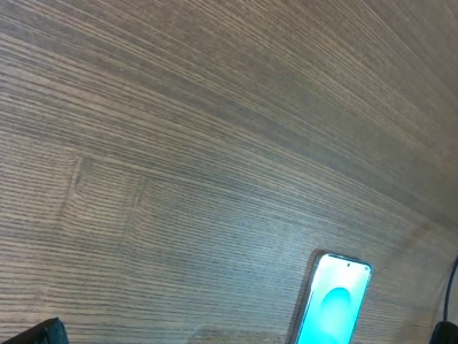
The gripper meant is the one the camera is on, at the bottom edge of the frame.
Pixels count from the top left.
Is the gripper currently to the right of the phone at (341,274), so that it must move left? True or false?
false
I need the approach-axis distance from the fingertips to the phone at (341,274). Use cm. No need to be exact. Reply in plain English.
Looking down the gripper's axis, the fingertips are behind the phone at (341,274) by 20 centimeters.
